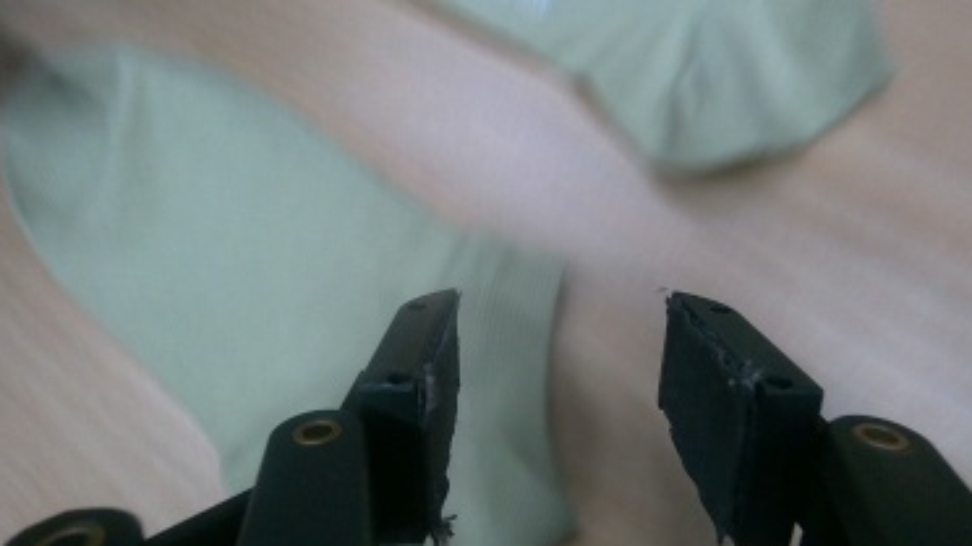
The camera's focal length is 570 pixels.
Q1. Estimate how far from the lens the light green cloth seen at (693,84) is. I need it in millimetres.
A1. 155

